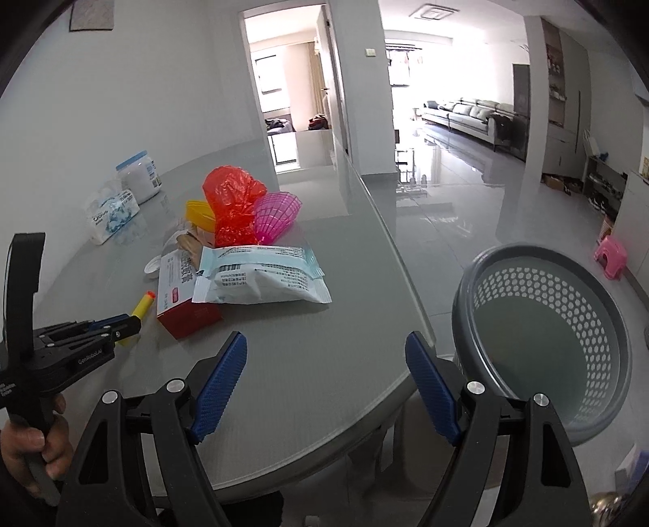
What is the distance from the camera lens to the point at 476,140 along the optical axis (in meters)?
3.668

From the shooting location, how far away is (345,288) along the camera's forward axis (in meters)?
0.222

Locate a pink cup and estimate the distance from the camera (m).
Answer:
(275,214), 0.282 m

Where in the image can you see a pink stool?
(611, 255)

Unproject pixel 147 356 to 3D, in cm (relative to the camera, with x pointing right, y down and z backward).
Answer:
(-17.1, 7.7, -18.6)

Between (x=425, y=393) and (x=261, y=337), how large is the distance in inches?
5.59

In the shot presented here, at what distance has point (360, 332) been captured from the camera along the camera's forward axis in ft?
0.607

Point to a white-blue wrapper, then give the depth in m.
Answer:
(259,275), 0.191 m

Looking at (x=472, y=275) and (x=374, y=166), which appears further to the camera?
(x=374, y=166)

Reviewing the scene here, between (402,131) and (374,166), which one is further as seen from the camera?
(402,131)

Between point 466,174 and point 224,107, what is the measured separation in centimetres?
262.1

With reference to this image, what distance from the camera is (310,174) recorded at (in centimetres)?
47.5

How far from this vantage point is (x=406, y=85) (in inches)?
184.86

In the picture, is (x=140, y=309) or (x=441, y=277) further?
(x=441, y=277)

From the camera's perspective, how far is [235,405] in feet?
0.492

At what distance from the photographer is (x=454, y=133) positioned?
4151 millimetres

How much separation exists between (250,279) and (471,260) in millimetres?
1484

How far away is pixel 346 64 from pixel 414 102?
15.872ft

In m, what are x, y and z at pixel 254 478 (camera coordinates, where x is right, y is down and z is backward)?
(-0.043, 0.122, -0.110)

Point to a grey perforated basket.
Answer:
[547, 332]

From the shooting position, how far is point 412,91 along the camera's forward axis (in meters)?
4.800
